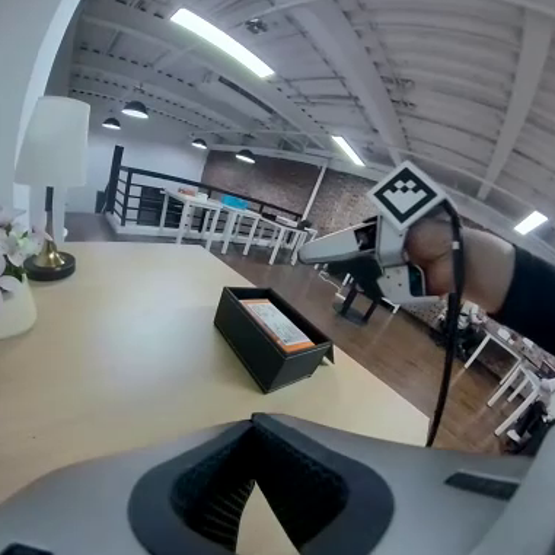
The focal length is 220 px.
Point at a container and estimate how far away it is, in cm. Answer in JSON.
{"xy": [251, 347], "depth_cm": 37.8}
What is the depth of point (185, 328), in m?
0.438
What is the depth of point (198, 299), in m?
0.554
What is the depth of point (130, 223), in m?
3.182
